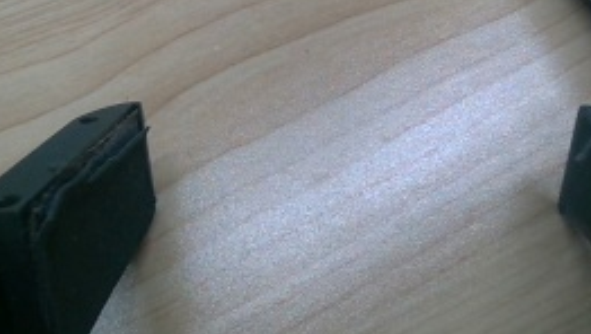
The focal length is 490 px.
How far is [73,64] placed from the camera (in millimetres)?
118

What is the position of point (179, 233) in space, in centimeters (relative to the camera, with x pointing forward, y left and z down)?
(10.3, 2.4, 1.4)

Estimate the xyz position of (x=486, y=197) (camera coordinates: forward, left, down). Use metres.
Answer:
(0.103, -0.041, 0.007)

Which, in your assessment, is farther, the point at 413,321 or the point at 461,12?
the point at 461,12

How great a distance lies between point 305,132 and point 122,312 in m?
0.052

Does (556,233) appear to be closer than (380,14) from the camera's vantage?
Yes

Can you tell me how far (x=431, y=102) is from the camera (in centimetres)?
11.1

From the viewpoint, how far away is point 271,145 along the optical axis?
10.9cm

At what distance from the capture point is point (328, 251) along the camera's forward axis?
101 mm

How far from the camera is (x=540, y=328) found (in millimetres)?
94

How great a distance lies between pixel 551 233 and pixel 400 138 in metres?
0.037

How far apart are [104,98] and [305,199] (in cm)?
5.2

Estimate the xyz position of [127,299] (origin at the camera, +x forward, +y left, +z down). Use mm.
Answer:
(99, 33, 26)

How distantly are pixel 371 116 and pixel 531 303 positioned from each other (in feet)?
0.167

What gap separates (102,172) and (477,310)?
73mm

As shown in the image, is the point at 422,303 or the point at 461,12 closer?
the point at 422,303

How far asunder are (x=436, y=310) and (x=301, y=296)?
27 millimetres

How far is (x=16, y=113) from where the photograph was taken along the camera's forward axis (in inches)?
4.49

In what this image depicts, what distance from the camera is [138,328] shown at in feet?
0.319

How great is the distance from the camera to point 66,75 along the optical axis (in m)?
0.117

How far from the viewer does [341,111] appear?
4.37 inches
